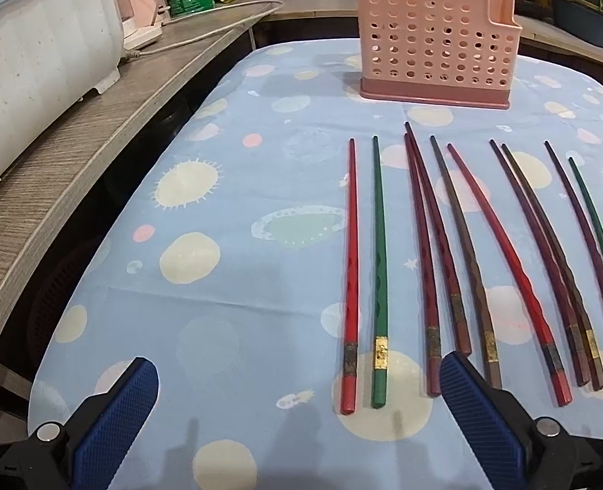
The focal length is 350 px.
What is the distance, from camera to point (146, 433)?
16.1 centimetres

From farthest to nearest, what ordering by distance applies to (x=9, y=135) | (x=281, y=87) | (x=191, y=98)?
(x=191, y=98) → (x=281, y=87) → (x=9, y=135)

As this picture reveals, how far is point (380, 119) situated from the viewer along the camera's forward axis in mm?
332

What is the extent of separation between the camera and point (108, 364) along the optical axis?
0.19m

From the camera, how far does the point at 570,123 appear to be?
0.31m

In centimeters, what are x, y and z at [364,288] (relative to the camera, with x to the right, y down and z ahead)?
(3.9, 2.7, 21.1)

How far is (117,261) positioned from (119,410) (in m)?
0.20

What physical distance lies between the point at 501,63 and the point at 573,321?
0.29m

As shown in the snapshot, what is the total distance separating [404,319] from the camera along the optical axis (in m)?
0.19

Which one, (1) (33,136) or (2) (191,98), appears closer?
(1) (33,136)

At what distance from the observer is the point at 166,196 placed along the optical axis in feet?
0.97

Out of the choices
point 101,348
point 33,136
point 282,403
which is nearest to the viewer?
point 282,403

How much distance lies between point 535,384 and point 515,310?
0.165ft

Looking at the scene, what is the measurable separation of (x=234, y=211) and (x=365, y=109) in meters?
0.19

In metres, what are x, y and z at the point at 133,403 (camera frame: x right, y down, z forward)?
(-0.051, 0.048, 0.088)

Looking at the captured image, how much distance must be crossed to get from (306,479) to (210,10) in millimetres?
792

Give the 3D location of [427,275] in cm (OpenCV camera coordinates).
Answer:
(8.0, 1.9, 20.8)

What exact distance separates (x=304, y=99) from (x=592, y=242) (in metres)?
0.33

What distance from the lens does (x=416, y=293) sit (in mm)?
203

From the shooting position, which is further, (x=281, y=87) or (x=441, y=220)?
(x=281, y=87)

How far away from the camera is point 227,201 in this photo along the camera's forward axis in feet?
0.91

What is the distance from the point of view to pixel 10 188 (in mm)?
244

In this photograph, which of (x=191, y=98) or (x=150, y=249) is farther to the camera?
(x=191, y=98)
